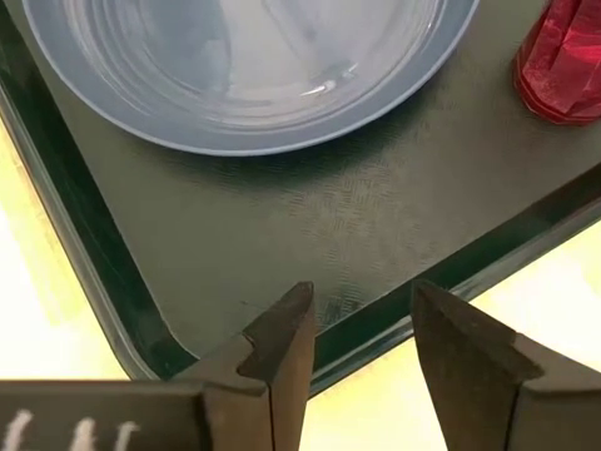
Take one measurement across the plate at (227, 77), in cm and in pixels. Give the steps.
Physical size ≈ 17.6 cm
Edges: (61, 78), (428, 78)
Size in the image = 428 − 61 = 367 px
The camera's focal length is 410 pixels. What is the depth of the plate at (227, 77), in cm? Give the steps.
Depth = focal length × physical size / size in the image = 410 × 17.6 / 367 = 19.7 cm
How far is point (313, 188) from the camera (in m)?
0.211
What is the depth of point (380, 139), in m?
0.213
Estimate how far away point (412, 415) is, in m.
0.187
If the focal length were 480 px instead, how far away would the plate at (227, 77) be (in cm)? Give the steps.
Depth = focal length × physical size / size in the image = 480 × 17.6 / 367 = 23.0 cm
